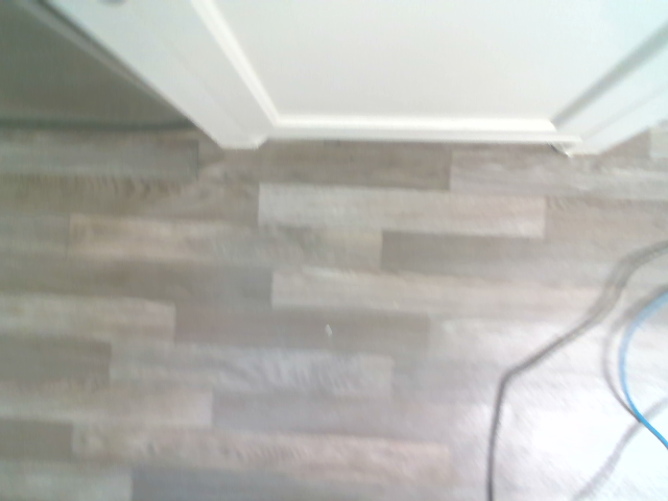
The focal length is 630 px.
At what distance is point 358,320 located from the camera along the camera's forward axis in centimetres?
99.3

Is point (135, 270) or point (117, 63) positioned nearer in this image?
point (117, 63)

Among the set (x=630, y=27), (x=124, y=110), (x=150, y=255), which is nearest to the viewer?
(x=630, y=27)

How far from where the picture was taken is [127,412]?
3.298 ft

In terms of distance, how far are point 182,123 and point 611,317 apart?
0.706 meters

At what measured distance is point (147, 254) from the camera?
1002mm

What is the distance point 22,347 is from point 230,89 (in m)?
0.589

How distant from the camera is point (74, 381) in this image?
1008 millimetres

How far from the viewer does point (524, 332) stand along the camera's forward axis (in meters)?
0.985

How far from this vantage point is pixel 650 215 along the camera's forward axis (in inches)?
38.44

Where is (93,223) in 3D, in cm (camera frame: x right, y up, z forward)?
(-37.9, 4.5, 100.5)

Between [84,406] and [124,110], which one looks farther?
[84,406]

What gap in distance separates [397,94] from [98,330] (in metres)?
0.603

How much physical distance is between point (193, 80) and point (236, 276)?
0.391 meters

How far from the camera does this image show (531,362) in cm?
98.6

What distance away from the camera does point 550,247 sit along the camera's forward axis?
3.222ft

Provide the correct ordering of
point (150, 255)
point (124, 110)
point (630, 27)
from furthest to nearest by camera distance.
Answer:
point (150, 255) → point (124, 110) → point (630, 27)

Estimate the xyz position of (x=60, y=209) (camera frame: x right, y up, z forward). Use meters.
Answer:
(-0.432, 0.068, 1.006)

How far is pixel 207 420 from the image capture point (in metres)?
1.001

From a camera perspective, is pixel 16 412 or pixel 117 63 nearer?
pixel 117 63

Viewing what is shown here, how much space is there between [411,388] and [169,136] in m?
0.549

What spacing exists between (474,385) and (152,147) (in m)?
0.627

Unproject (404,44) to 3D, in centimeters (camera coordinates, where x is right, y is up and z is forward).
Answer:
(6.5, 19.3, 58.8)
